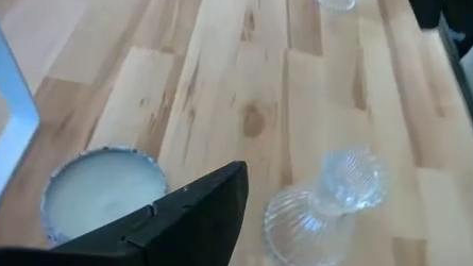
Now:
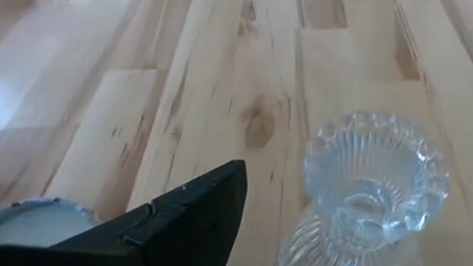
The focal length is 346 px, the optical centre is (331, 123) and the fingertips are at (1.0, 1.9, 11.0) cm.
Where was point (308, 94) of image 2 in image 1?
[290, 103]
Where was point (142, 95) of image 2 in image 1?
[163, 75]
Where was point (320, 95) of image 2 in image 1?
[298, 107]
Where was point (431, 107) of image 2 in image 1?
[370, 133]
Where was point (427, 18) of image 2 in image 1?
[378, 66]
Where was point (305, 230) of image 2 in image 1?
[295, 196]
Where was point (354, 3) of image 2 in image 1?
[329, 37]
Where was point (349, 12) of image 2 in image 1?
[324, 43]
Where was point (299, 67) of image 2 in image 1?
[285, 81]
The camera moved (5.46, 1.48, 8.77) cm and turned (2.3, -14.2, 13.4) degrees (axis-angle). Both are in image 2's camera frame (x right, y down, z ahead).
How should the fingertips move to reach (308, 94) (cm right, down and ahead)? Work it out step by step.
Match in image 1: (290, 103)
Lens distortion: small
With the camera's turn undone = (290, 103) rotated by (-2.3, 14.2, -13.4) degrees = (374, 117)
Disparity in x = 374 - 308 = 66 px
Pixels from centre = 374 - 331 = 43 px
Depth = (focal length × move right - pixels from centre × move ahead) / disparity = (346 × 5.46 - 43 × 8.77) / 66 = (1889.16 - 377.11) / 66 = 1512.05 / 66 = 22.9 cm
Right of the camera = (x - centre x) × depth / focal length = (308 - 331) × 22.9 / 346 = -1.5 cm
Down from the camera = (y - centre y) × depth / focal length = (94 - 123) × 22.9 / 346 = -1.9 cm
From the fingertips = (right, down, depth) - fingertips = (-1.5, -1.9, 22.9) - (1.0, 1.9, 11.0) = (-2.5, -3.8, 11.9) cm
Between the fingers? no
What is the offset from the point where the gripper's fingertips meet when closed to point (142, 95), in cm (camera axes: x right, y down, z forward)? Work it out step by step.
Match in image 1: (163, 75)
Lens distortion: small
With the camera's turn undone = (163, 75) rotated by (-2.3, 14.2, -13.4) degrees = (255, 120)
Disparity in x = 255 - 142 = 113 px
Pixels from centre = 255 - 331 = -76 px
Depth = (focal length × move right - pixels from centre × move ahead) / disparity = (346 × 5.46 - (-76) × 8.77) / 113 = (1889.16 - (-666.52)) / 113 = 2555.68 / 113 = 22.6 cm
Right of the camera = (x - centre x) × depth / focal length = (142 - 331) × 22.6 / 346 = -12.3 cm
Down from the camera = (y - centre y) × depth / focal length = (95 - 123) × 22.6 / 346 = -1.8 cm
From the fingertips = (right, down, depth) - fingertips = (-12.3, -1.8, 22.6) - (1.0, 1.9, 11.0) = (-13.3, -3.7, 11.6) cm
Between the fingers? no
